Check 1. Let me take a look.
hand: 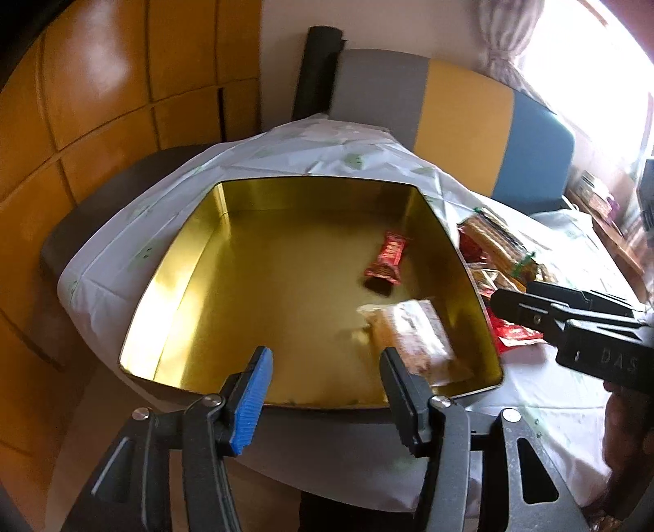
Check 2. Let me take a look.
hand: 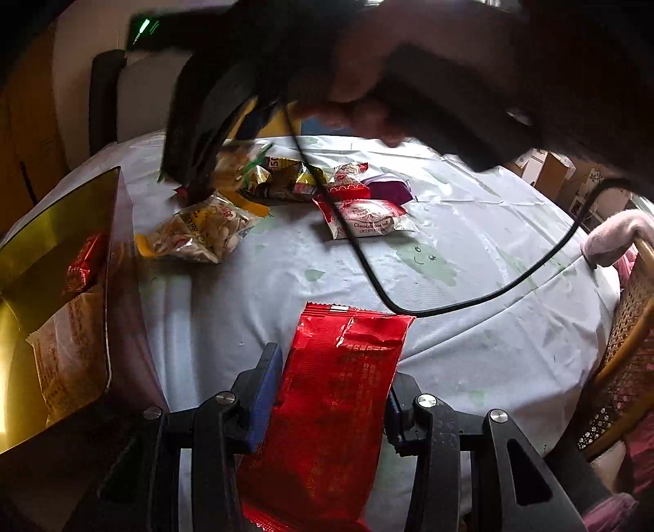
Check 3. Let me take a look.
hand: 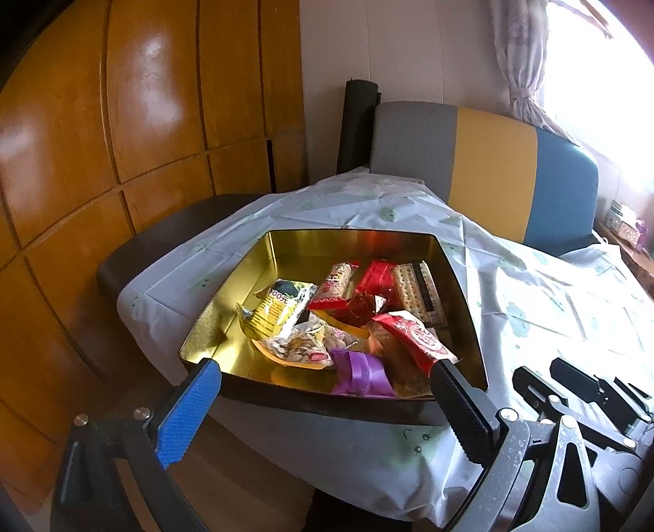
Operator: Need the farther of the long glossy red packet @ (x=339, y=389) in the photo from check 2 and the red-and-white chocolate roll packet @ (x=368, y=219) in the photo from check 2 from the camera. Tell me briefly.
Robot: The red-and-white chocolate roll packet lies farther out.
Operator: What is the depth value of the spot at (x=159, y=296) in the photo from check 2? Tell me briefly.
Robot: It's 0.143 meters away.
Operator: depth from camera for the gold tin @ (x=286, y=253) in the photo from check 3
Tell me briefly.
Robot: Around 0.430 meters.
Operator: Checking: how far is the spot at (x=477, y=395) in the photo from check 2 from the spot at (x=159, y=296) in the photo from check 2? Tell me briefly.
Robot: It comes to 0.209 meters.
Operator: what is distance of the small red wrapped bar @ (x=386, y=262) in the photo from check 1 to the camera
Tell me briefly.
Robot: Close to 0.257 meters.
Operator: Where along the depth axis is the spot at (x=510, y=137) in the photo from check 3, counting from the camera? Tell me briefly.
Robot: Estimated at 0.683 meters.
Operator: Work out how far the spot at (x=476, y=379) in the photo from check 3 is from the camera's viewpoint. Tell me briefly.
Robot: The depth is 0.179 meters.
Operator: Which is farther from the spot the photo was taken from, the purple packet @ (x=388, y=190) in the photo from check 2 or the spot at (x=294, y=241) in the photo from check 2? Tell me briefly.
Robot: The purple packet @ (x=388, y=190) in the photo from check 2 is the more distant one.
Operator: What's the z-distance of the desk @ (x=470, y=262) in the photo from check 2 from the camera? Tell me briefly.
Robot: Roughly 0.203 meters from the viewpoint.
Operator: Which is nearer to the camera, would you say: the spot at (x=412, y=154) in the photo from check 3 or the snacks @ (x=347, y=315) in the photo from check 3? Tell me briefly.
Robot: The snacks @ (x=347, y=315) in the photo from check 3 is closer to the camera.
